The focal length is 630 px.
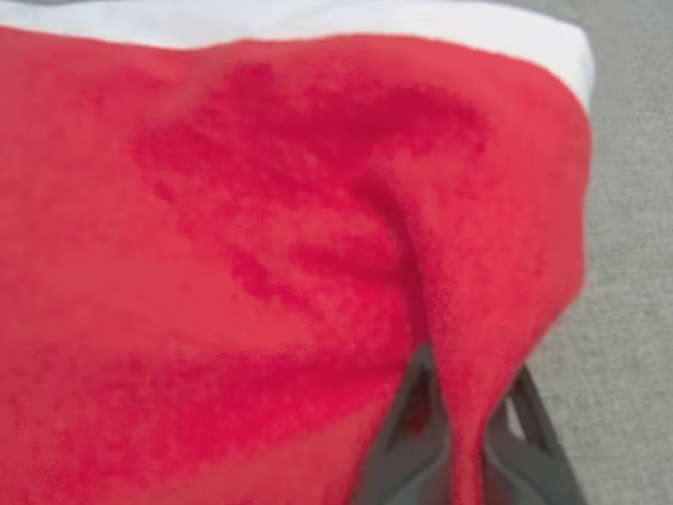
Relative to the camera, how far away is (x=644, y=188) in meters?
0.17

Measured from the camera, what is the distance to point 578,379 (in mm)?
137

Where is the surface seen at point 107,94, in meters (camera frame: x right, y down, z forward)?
(-0.051, -0.035, 0.160)

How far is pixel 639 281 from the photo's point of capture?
15.2 cm

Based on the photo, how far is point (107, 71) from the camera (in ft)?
0.54

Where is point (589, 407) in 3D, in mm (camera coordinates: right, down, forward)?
(58, 35, 133)

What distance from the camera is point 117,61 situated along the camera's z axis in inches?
6.60

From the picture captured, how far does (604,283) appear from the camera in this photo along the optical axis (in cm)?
15.1

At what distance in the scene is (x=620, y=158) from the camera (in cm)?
17.4

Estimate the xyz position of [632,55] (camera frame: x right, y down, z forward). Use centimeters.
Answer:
(9.9, -6.8, 20.1)

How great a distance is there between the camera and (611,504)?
4.78 inches

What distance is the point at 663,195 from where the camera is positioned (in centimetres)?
16.8
